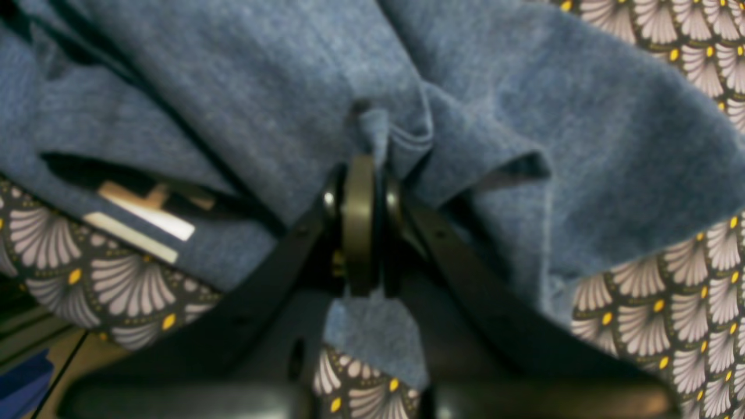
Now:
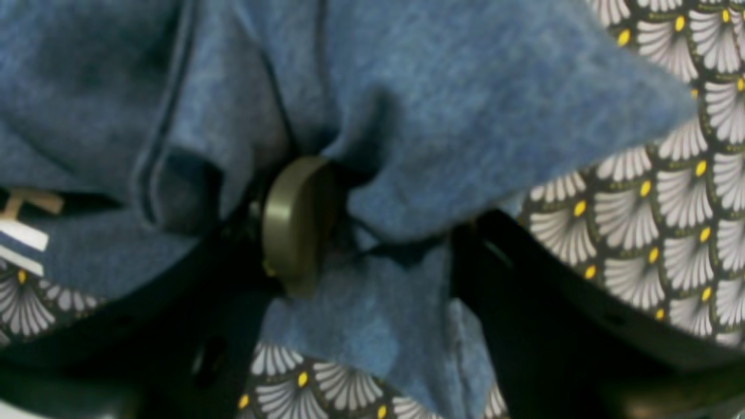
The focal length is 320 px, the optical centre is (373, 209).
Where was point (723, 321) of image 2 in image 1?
out of view
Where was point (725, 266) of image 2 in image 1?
out of view
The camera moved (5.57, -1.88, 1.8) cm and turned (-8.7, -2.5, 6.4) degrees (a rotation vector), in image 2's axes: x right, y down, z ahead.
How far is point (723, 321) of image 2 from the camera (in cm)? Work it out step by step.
Same point in image 1: out of view, so can't triangulate
Depth by eye ~ 14.1 cm
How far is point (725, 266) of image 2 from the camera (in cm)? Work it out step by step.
Same point in image 1: out of view, so can't triangulate
Depth by eye ~ 13.6 cm
